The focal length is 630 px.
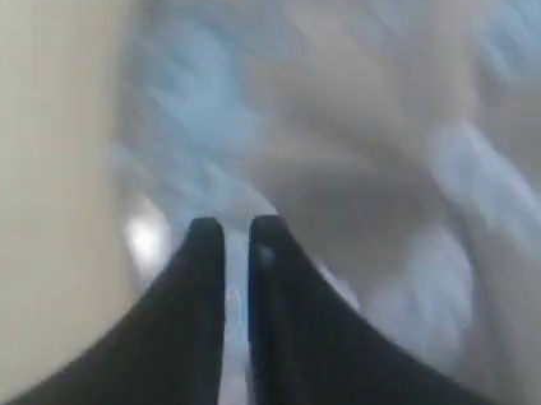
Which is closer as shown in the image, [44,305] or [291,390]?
[291,390]

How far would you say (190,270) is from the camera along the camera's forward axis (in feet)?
0.339

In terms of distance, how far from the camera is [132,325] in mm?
87

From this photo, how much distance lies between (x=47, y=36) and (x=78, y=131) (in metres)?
0.035

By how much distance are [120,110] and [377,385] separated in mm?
159

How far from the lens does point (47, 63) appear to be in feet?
0.676

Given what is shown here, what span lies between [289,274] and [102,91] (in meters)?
0.133

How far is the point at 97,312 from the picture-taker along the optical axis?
8.37 inches

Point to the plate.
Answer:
[363,166]

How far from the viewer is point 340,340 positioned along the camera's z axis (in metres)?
0.081

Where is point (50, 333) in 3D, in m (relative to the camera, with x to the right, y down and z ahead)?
(-0.076, 0.045, 0.217)

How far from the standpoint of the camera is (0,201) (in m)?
0.216

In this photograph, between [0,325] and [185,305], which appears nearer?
[185,305]

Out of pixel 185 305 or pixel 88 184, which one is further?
pixel 88 184

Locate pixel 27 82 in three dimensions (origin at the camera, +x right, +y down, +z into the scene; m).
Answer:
(-0.083, -0.041, 0.207)

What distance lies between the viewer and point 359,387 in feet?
0.224

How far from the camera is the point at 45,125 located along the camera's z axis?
8.18 inches
